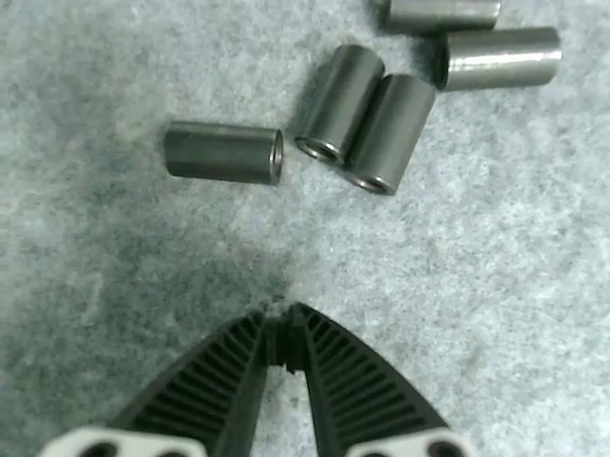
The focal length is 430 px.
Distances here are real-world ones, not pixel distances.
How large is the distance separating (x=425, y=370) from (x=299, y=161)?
0.08 meters

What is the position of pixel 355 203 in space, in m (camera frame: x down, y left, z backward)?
(-0.008, -0.012, -0.139)

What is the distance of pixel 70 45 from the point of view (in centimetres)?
14.8

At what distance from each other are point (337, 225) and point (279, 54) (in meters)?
0.06

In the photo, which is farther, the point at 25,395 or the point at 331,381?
the point at 25,395

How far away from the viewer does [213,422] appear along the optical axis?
8.3 centimetres

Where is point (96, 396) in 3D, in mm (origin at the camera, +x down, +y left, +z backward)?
(50, 66, -129)

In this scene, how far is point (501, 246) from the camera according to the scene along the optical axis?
136mm

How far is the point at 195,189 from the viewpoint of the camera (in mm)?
140

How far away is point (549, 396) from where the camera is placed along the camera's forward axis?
5.03 inches

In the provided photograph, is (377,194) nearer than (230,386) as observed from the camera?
No

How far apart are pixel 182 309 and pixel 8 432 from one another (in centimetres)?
6.2

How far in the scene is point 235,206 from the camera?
0.456 feet

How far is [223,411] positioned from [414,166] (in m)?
0.09

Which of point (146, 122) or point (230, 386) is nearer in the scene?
point (230, 386)

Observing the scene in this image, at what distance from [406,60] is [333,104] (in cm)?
3.6

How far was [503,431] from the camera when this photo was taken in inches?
4.96

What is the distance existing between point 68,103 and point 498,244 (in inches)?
5.85

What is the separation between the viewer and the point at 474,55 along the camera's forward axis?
132 millimetres

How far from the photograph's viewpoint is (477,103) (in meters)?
0.14

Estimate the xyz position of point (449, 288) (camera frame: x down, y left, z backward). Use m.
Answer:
(0.019, -0.041, -0.134)
